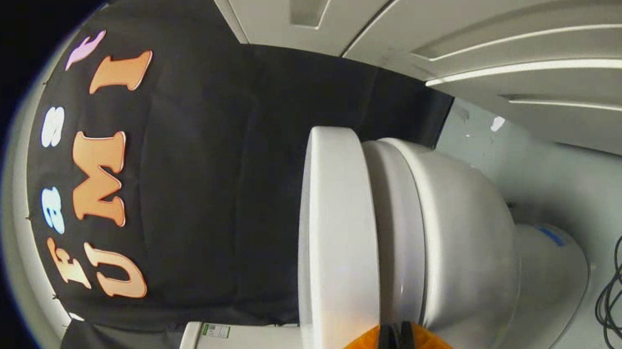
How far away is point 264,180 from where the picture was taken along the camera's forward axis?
36.17 inches

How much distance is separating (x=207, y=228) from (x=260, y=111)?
51.4cm

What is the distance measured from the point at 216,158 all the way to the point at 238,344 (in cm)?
63.8

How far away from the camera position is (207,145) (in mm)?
852

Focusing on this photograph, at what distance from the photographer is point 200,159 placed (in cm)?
86.4

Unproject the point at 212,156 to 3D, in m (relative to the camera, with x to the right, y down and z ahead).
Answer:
(-0.339, -0.079, 0.868)

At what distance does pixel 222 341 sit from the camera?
0.51m

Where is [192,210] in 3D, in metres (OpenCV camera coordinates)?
(-0.452, 0.128, 0.924)

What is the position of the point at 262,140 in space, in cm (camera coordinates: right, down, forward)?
(-16.3, -13.1, 86.9)

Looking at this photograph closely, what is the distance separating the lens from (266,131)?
2.821ft

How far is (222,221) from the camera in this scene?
3.129ft

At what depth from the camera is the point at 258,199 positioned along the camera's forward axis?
940 millimetres

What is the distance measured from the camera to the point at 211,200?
3.020 ft

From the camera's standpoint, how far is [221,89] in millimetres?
790
